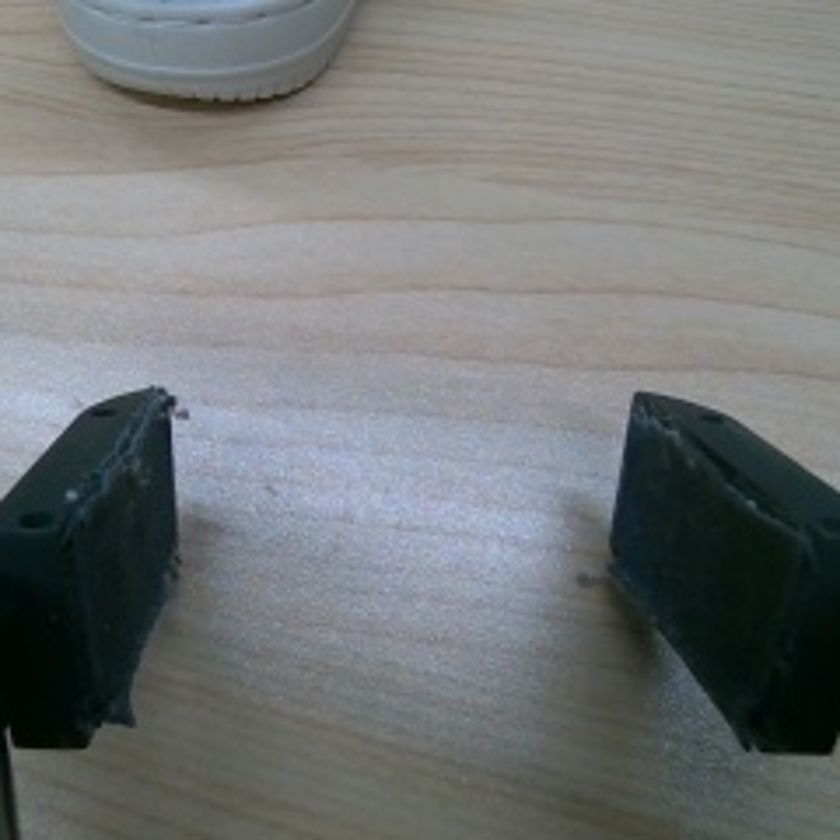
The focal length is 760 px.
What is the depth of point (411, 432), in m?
0.12
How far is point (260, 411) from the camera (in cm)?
11.7
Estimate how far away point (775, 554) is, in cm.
6.5
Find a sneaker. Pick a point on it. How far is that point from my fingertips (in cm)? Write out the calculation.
Where the fingertips would meet: pixel (395, 463), depth ≈ 11.2 cm
Sneaker: pixel (236, 50), depth ≈ 13.8 cm
Forward = object depth − fingertip depth = 13.8 − 11.2 = 2.6 cm
Right of the fingertips ≈ -2.7 cm
Down from the fingertips ≈ -7.4 cm
Distance = √(forward² + right² + down²) = √(2.6² + (-2.7)² + (-7.4)²) = 8.3 cm
